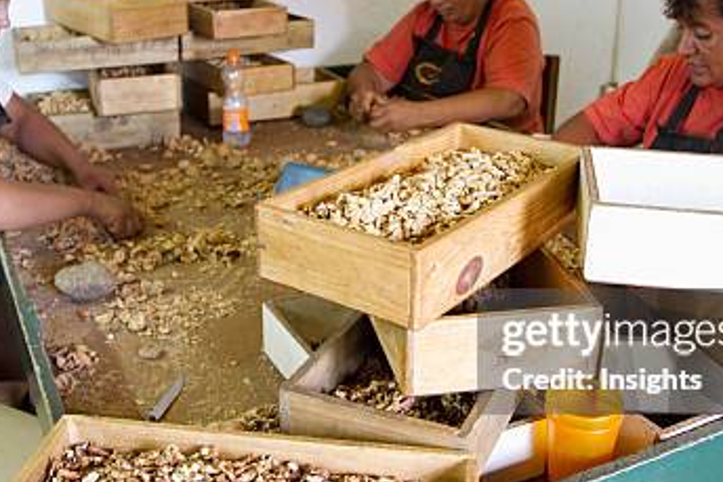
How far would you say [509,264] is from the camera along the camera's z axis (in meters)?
1.43

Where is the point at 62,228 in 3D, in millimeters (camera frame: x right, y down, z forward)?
(-796, -34, 2387)

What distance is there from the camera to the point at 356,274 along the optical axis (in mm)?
1274

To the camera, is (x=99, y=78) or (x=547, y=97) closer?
(x=99, y=78)

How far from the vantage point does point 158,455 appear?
49.8 inches

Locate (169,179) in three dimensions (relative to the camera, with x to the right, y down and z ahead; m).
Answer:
(-0.59, -0.19, 2.77)

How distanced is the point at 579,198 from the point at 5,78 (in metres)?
2.30

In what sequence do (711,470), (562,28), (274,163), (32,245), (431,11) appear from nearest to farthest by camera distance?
(711,470), (32,245), (274,163), (431,11), (562,28)

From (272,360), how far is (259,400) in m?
0.12

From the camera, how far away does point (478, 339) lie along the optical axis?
1311mm

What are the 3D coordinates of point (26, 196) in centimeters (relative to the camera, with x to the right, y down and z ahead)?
(-85, -11, 227)

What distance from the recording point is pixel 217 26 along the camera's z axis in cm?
310

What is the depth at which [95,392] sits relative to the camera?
5.43 ft

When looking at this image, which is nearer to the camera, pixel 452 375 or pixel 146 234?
pixel 452 375

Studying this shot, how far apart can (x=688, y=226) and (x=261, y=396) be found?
0.79 meters

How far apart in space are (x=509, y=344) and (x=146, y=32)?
2.05 metres

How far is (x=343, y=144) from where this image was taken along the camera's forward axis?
10.3 ft

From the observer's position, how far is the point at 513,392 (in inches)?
54.0

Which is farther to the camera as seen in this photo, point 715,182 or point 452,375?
point 715,182

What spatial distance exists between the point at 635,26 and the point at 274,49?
2679 millimetres

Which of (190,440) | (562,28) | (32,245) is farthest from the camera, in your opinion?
(562,28)

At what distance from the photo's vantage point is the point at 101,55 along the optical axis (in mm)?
2941

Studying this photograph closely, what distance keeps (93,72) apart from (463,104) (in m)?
1.29
